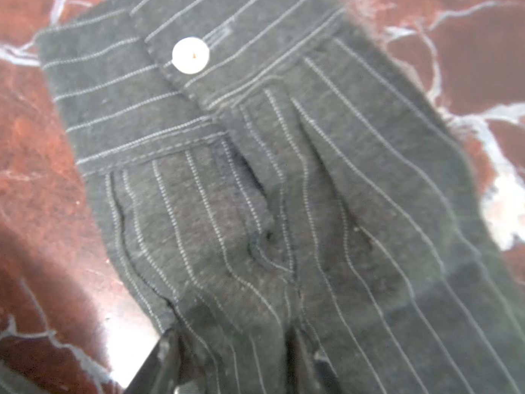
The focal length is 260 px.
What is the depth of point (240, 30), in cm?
8.9
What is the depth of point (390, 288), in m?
0.086
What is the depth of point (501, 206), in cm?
9.2
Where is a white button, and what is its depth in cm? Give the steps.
Position in the image: (191, 52)
Opposite edges: (172, 55), (209, 55)
Size in the image = 209 − 172 = 37 px
True size ≈ 1.3 cm
Depth = focal length × true size / size in the image = 260 × 1.3 / 37 = 9.1 cm
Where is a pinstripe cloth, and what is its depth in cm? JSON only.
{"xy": [276, 175], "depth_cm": 8.9}
